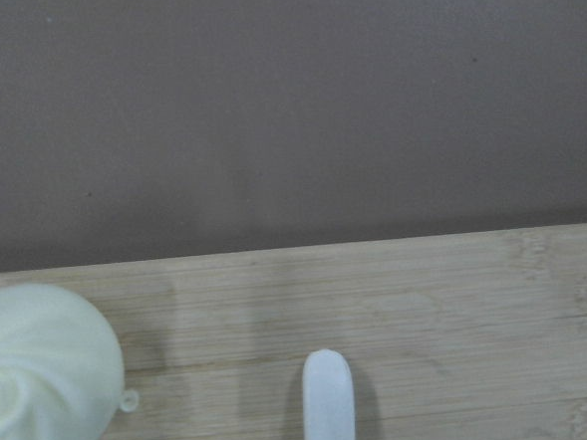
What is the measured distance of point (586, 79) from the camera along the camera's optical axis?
0.638 ft

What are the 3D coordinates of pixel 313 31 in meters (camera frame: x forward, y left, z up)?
(0.188, -0.008, 0.077)

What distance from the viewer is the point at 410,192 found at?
188 mm

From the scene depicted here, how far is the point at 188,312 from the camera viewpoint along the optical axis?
16.5 centimetres

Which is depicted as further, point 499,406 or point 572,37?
point 572,37

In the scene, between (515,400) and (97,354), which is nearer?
(97,354)

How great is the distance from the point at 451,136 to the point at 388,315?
0.256ft

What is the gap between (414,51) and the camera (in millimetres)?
190

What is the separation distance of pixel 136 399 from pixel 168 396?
0.039 feet

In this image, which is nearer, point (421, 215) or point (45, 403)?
point (45, 403)

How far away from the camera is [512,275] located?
172 millimetres

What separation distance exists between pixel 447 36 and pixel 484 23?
17 millimetres

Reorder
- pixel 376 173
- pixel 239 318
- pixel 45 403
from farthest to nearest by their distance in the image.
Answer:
pixel 376 173
pixel 239 318
pixel 45 403

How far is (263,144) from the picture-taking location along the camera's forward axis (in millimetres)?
185

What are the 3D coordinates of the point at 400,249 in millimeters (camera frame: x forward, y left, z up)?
(171, -39, -11)

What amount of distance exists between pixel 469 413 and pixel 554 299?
53mm

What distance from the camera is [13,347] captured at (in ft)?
0.418

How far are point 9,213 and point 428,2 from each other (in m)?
0.188

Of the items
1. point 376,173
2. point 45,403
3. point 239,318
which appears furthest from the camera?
point 376,173

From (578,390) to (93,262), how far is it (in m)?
0.189

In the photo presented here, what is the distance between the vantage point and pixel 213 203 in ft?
0.600

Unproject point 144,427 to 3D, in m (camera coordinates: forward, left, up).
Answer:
(0.162, 0.052, -0.073)

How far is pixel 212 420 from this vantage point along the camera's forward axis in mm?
164
